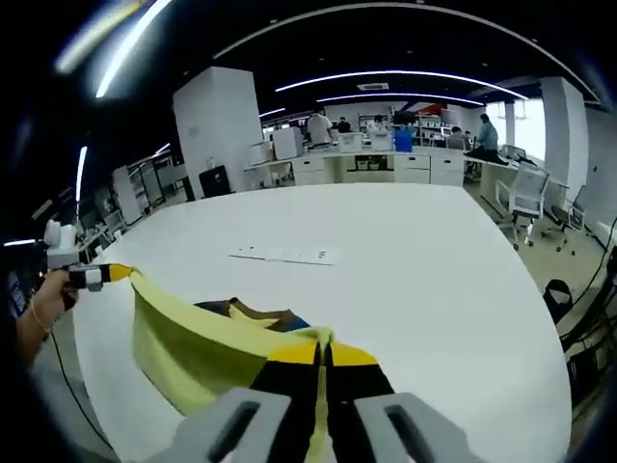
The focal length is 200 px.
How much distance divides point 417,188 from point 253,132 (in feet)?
9.776

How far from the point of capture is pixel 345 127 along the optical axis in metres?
5.059

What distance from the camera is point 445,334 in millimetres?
228

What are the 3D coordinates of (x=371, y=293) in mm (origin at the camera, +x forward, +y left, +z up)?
(328, -89, -79)

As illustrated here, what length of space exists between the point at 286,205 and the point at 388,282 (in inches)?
21.72

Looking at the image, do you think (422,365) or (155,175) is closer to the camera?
(422,365)

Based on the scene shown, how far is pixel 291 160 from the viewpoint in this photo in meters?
2.213

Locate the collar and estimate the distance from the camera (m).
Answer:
(258, 313), 0.317 m

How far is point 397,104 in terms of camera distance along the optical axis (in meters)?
4.770

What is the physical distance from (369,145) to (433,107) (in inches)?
193.64

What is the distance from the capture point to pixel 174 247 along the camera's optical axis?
0.636 m

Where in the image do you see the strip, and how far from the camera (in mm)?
[282, 256], 471 mm

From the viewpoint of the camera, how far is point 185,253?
57.3 cm

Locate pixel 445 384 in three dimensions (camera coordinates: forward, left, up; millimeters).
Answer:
(167, -153, -166)

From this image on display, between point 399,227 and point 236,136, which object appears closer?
point 399,227

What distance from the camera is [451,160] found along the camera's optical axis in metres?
1.671

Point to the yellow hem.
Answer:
[193, 338]

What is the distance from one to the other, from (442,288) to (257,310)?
12.75 inches

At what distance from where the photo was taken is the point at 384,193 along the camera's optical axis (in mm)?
749

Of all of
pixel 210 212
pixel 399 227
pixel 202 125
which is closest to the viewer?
pixel 399 227
